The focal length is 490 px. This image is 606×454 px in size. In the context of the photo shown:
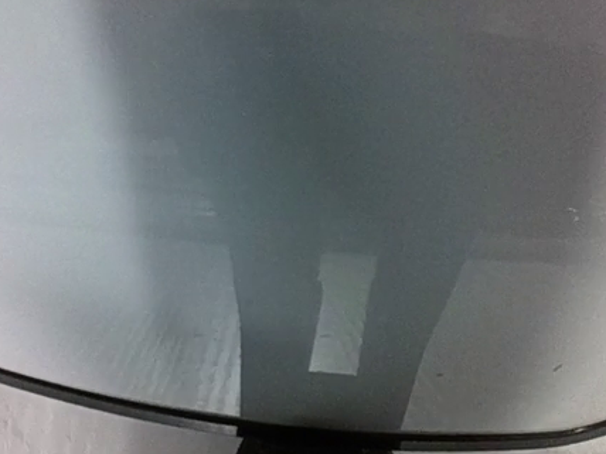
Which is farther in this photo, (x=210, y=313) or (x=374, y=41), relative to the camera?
(x=210, y=313)

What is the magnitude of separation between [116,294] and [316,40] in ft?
0.152

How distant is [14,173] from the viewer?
0.050m

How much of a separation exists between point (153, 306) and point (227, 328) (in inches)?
0.43

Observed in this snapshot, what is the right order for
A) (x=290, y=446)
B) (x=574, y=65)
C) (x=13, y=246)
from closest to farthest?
(x=574, y=65) → (x=13, y=246) → (x=290, y=446)

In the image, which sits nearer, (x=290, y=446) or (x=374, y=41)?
(x=374, y=41)

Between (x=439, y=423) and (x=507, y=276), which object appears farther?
(x=439, y=423)

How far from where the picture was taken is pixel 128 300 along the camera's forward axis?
66mm

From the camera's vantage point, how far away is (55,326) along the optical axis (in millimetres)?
76

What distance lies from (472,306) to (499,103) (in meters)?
0.029

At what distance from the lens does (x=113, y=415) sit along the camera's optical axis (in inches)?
4.01

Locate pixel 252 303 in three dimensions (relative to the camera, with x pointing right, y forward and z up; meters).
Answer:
(-0.006, 0.062, -0.010)

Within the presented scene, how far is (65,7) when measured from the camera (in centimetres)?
3.6

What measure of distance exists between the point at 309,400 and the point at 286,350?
0.70 inches

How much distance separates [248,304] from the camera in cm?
6.3

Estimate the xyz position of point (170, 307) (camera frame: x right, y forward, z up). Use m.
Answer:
(-0.018, 0.065, -0.011)

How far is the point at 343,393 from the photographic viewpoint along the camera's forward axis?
78mm

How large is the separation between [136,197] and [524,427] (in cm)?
8.9

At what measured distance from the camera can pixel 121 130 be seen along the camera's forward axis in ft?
0.148

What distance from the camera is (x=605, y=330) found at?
0.062m

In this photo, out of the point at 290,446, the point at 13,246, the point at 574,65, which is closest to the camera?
the point at 574,65

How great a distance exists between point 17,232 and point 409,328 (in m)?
0.054

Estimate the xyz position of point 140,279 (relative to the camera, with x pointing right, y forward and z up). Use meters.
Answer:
(-0.021, 0.062, -0.007)
